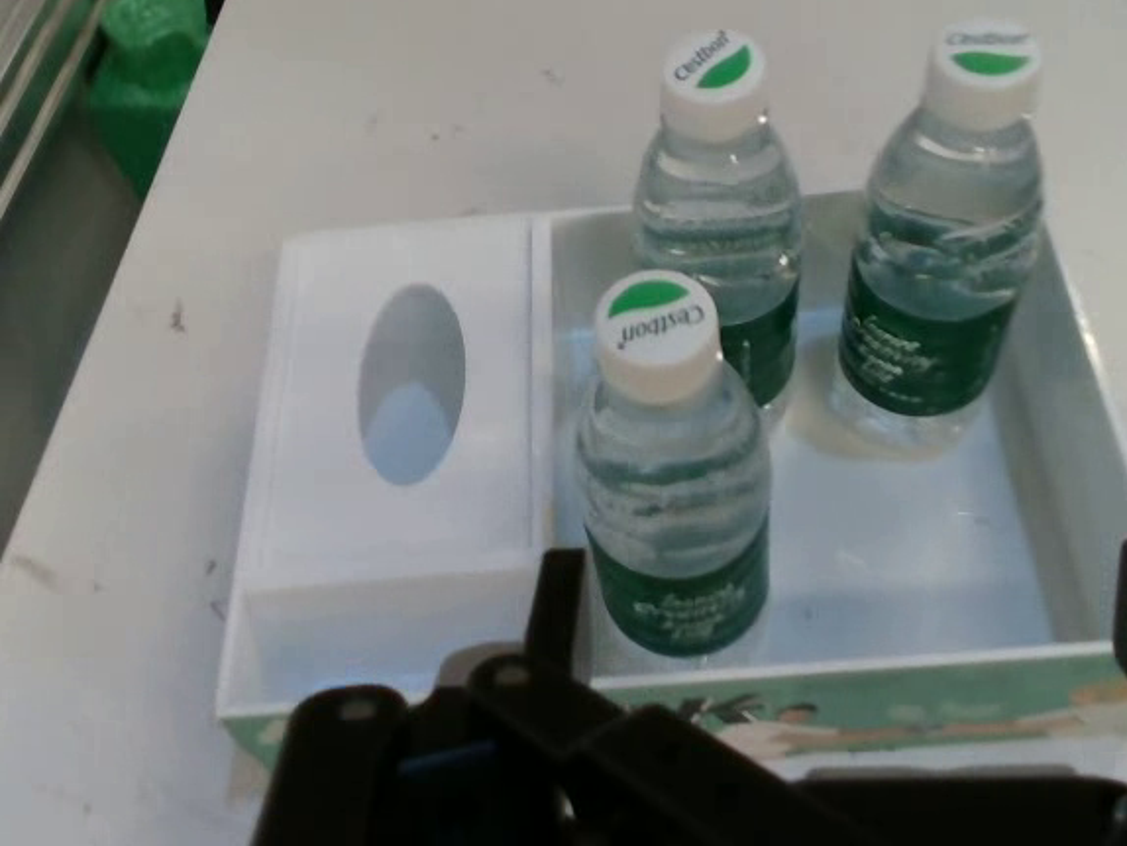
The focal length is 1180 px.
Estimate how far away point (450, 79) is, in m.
0.642
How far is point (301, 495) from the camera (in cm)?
40.8
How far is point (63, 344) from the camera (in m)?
0.821
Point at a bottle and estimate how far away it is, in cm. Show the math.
Position in the image: (717, 207)
Endpoints: (637, 217), (800, 217)
Span in pixels = 800 - 637 = 163 px
True span ~ 5.4 cm
Depth = focal length * true span / span in pixels = 1180 * 5.4 / 163 = 39.1 cm
